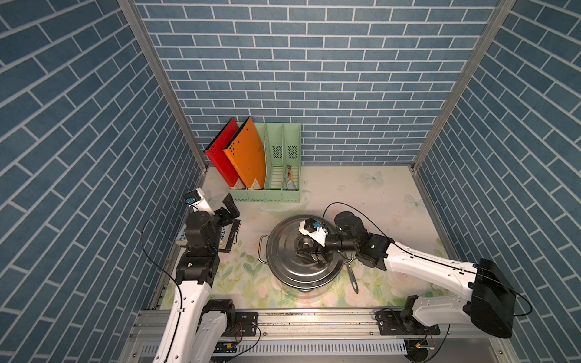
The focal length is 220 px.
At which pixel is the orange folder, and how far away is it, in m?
(244, 152), 0.917 m
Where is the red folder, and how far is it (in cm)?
(215, 152), 88.7 cm
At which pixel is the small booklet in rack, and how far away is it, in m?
(290, 185), 1.119 m
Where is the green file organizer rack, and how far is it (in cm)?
(283, 172), 116.3 cm
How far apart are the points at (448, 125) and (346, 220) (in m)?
0.780
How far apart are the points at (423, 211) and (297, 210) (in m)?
0.598
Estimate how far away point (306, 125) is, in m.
1.072
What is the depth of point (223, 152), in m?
0.865
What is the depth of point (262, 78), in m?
0.899
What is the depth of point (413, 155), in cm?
122.7
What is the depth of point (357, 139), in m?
1.133
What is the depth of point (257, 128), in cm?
105.8
